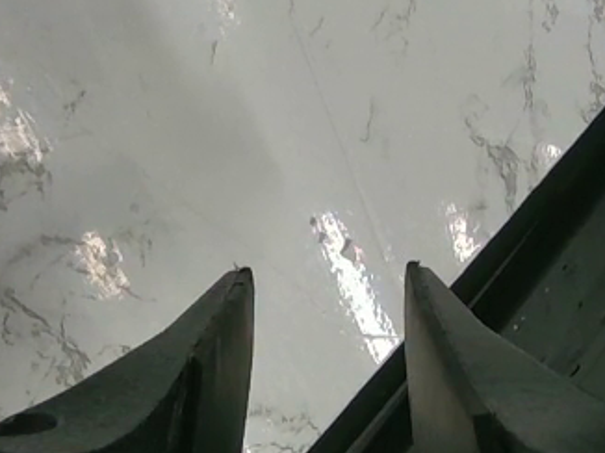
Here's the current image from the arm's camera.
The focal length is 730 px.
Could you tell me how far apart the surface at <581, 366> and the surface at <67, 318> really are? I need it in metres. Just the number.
0.268
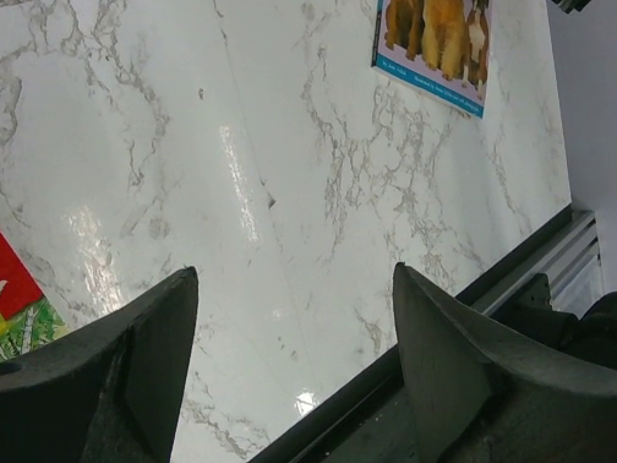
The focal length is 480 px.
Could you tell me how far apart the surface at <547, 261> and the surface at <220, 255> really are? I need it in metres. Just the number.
0.489
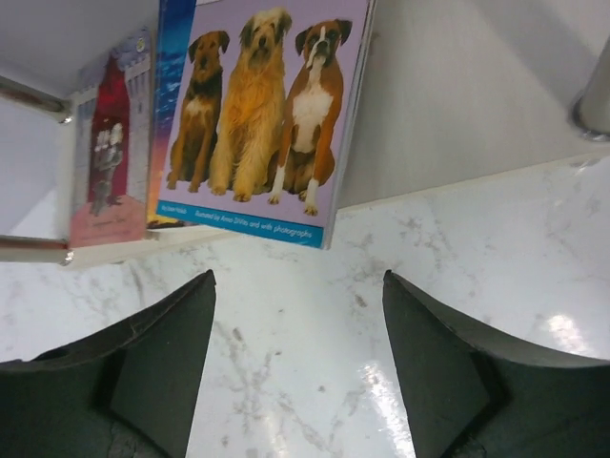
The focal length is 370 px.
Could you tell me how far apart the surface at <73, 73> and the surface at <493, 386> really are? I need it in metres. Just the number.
0.482
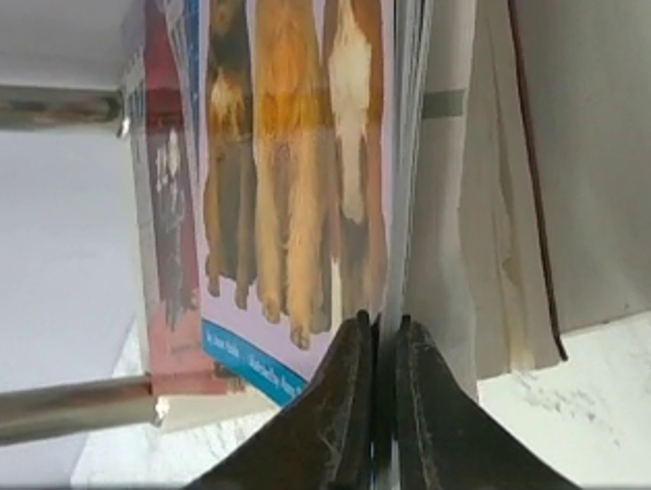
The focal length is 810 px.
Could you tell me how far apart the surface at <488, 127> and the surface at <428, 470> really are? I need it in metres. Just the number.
0.105
